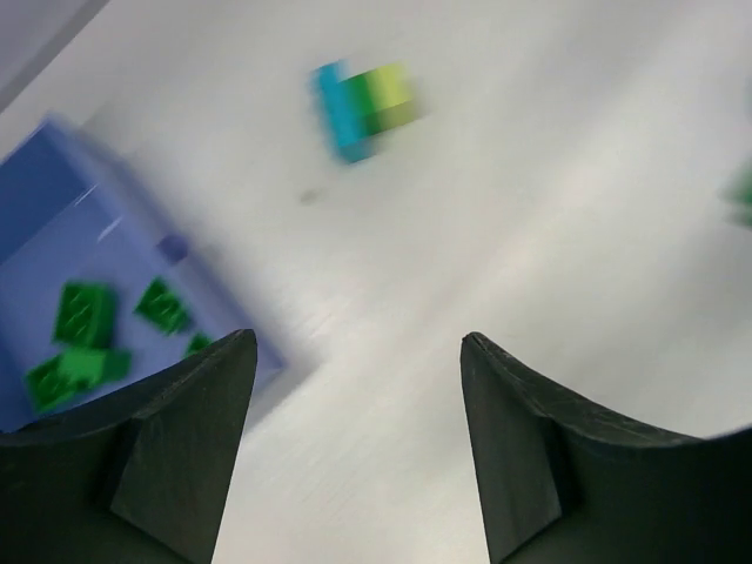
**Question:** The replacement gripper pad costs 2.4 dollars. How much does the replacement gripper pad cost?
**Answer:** The replacement gripper pad costs 2.4 dollars.

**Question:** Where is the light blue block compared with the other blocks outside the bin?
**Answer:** It is right next to a green and yellow-green piece on the pale surface.

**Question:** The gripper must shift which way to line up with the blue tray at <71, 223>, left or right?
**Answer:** Left

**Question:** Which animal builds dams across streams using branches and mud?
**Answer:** Beavers build dams across streams using branches and mud.

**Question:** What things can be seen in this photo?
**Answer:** Colored blocks, a bin, gripper fingers, a pale surface

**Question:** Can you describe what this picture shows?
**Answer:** A blurry view past two dark gripper fingers shows a blue-purple bin holding green blocks, with more colored blocks on a pale surface nearby.

